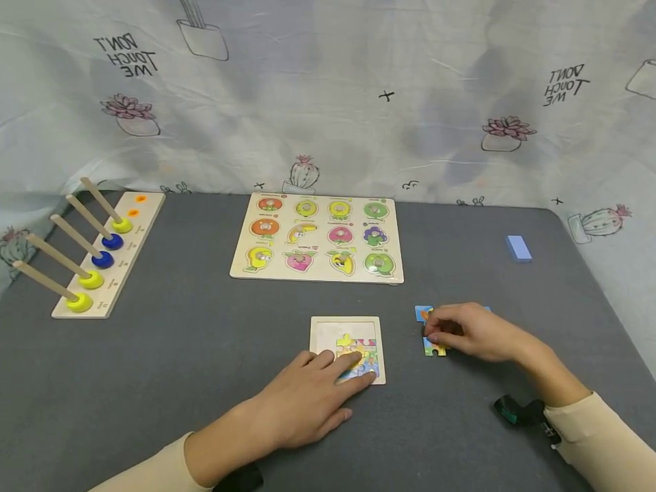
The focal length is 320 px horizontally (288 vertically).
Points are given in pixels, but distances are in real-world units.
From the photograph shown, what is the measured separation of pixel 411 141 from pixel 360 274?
0.276 m

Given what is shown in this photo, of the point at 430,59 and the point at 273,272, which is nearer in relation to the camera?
the point at 430,59

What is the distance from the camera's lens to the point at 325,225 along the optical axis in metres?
0.630

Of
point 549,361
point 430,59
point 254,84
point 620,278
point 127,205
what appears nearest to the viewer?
point 549,361

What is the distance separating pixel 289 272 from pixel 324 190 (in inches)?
8.87

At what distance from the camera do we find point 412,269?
1.876ft

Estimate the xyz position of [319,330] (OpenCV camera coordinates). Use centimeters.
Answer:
(-1.3, 14.6, 49.6)

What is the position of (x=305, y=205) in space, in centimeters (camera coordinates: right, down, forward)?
(-4.7, -9.2, 66.1)

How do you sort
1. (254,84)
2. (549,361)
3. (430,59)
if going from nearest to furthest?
(549,361)
(430,59)
(254,84)

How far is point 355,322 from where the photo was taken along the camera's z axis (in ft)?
1.663

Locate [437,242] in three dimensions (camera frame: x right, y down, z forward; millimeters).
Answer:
(214, -6, 609)

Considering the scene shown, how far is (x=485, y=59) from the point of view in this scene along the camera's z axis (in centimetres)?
43.4

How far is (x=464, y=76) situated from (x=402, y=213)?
288mm

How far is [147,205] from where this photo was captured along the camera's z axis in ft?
2.111

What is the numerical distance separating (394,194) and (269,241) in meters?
0.283

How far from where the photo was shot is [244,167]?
2.087ft

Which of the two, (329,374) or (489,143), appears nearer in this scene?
(329,374)

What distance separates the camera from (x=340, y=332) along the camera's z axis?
0.495m

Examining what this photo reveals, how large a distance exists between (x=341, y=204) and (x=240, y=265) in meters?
0.247

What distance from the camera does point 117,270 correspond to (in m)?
0.547

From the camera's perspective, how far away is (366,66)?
448 mm

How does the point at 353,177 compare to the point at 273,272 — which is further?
the point at 353,177

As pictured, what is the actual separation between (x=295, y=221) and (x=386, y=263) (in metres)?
0.200
